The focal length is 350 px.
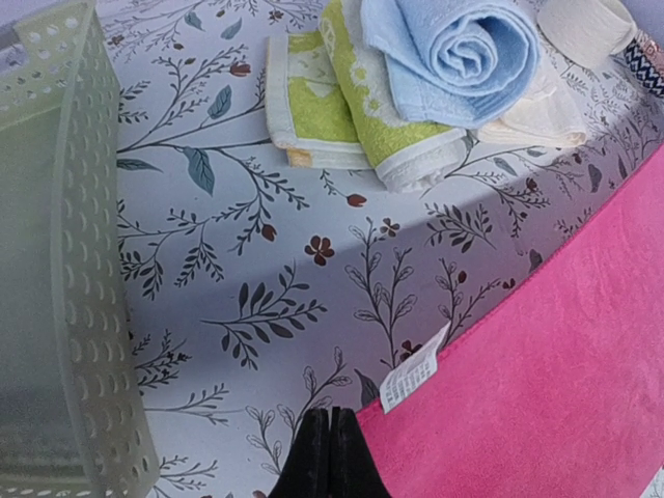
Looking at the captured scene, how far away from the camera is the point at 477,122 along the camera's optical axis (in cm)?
18.5

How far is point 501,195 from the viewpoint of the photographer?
0.769 feet

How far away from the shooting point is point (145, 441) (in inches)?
5.85

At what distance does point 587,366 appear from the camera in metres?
0.210

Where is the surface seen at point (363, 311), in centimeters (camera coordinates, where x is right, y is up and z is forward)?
(2.0, -3.8, 19.7)

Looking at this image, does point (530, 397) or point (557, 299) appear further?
point (557, 299)

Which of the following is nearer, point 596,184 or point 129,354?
point 129,354

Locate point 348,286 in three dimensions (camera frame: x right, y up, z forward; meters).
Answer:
(0.011, -0.024, 0.200)

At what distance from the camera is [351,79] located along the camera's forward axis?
19.2cm

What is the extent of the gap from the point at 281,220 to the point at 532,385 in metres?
0.200

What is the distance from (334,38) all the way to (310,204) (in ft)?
0.351

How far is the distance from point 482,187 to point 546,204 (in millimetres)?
61

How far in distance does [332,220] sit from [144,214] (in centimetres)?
11.6

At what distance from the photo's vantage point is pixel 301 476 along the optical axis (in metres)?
0.061

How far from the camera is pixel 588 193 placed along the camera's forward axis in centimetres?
25.1

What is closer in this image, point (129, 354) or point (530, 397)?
point (129, 354)

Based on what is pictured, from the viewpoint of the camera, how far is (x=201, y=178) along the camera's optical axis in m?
0.208

